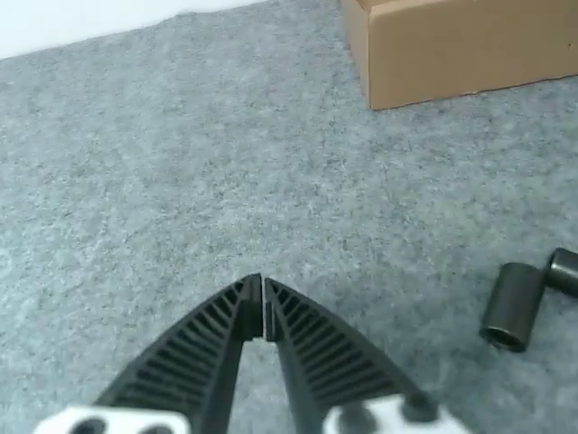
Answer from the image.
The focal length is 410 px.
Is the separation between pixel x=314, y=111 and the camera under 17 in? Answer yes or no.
Yes
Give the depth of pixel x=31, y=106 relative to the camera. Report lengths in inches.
Close to 13.9 in.
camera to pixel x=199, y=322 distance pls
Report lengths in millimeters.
Around 103 mm.
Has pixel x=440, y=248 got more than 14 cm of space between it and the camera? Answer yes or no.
Yes
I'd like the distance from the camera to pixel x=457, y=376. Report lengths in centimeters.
I'd estimate 17.0 cm.
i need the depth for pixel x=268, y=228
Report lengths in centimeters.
Close to 23.1 cm.
